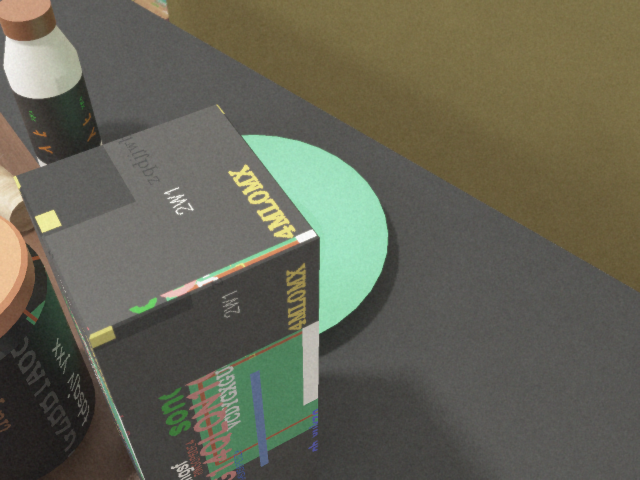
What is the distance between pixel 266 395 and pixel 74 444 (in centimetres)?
14.5

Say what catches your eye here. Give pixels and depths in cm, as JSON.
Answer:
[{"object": "bottle", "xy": [47, 81], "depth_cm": 45.8}]

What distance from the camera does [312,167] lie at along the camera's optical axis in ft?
1.682

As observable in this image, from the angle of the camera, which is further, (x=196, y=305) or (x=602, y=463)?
(x=602, y=463)

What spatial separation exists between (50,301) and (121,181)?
4.19 inches

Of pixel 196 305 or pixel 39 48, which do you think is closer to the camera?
pixel 196 305

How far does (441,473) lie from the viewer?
1.283 feet

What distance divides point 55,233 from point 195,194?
45mm

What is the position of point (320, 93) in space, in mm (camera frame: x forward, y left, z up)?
(879, -1, 166)

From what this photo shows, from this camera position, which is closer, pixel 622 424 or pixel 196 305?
pixel 196 305

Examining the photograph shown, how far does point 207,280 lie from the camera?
231mm

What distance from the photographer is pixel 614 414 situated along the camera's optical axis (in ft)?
1.355

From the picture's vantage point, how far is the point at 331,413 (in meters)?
0.412

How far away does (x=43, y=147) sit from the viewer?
19.60 inches

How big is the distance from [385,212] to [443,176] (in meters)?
0.329

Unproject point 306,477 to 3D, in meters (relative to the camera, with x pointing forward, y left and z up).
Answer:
(0.373, 0.007, -0.114)

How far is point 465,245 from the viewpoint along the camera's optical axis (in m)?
0.488

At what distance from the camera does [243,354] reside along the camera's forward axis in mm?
266
